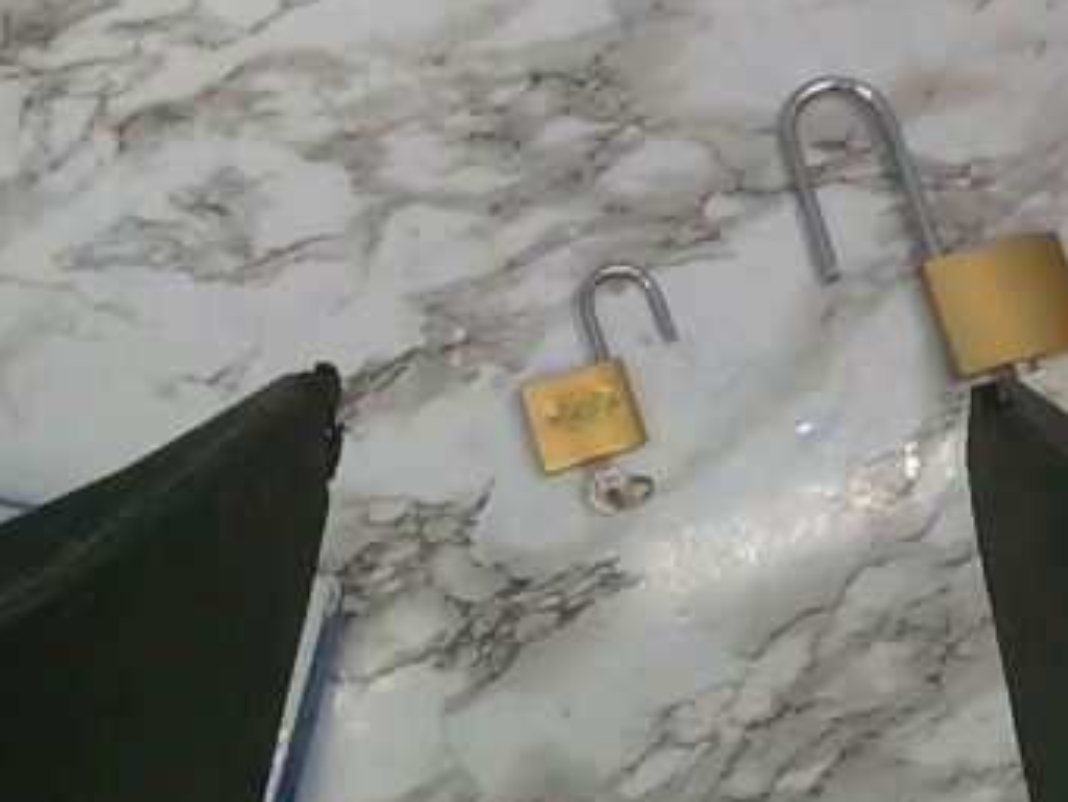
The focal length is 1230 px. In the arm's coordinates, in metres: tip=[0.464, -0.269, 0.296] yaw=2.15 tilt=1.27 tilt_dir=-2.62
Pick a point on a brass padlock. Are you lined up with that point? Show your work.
Brass padlock: pixel (1003, 296)
Going straight down, the gripper lands at: (531, 630)
Error right in the picture ≈ 0.164 m
Error up in the picture ≈ 0.120 m
Picture right, in the arm's axes = (cos(yaw), sin(yaw)) = (cos(2.15), sin(2.15)) = (-0.547, 0.837)
Picture up, in the arm's axes = (-sin(yaw), cos(yaw)) = (-0.837, -0.547)
Move = error right × picture right + error up × picture up = 0.164 × (-0.547, 0.837) + 0.120 × (-0.837, -0.547) = (-0.190, 0.072) m
New position = tip + move = (0.464, -0.269) + (-0.190, 0.072) = (0.274, -0.197) m
Length of the move = √((-0.190)² + 0.072²) = 0.203 m
Lined up (within 0.02 m)? 0.203 ≥ 0.02, so no
